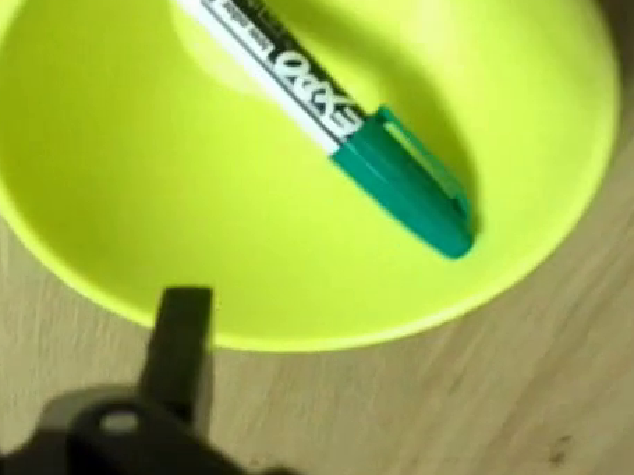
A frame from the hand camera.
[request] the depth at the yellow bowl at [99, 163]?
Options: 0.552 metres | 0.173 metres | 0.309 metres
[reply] 0.309 metres
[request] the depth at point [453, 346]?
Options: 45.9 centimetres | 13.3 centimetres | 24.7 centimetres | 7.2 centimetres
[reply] 45.9 centimetres
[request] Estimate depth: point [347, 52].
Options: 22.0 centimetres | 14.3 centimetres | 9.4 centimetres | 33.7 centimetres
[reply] 33.7 centimetres
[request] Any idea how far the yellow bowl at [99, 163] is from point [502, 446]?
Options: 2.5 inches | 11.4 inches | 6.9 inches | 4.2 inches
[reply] 11.4 inches
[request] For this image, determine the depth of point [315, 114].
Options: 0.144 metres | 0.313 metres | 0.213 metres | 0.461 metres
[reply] 0.313 metres
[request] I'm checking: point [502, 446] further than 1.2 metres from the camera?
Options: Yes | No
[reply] No
